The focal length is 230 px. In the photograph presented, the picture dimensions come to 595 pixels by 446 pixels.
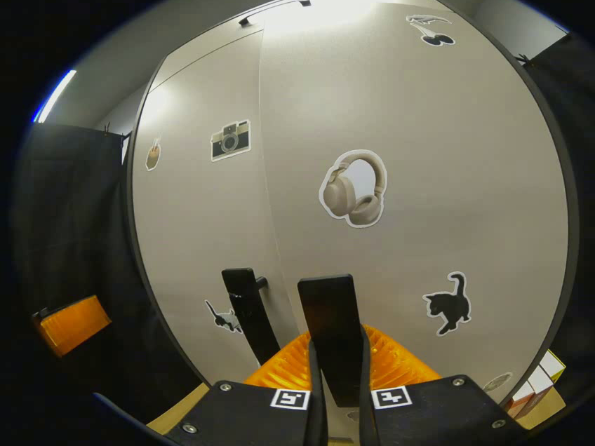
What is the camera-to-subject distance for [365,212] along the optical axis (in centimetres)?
14.6

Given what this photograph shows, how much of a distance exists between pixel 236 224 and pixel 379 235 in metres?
0.121

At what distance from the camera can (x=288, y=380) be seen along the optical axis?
78 mm

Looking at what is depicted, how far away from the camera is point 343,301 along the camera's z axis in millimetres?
120

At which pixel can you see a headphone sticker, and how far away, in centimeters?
(354, 188), 14.8 centimeters

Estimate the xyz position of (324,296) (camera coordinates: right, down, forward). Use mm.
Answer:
(14, 48, 122)

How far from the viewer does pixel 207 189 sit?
210 mm

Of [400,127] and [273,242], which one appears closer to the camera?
[400,127]

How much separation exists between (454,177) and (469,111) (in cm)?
6.3

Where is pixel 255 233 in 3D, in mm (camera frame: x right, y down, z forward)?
(-36, 10, 188)

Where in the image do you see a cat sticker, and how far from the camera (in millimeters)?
(448, 305), 129 millimeters

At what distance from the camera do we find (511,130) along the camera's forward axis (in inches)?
3.74

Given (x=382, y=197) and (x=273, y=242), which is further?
(x=273, y=242)

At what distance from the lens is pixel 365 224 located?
147 mm

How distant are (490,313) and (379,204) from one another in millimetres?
138

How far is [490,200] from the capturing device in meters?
0.110

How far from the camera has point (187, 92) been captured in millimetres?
209

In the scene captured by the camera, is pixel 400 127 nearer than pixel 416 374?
No

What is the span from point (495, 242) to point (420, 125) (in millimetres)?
109
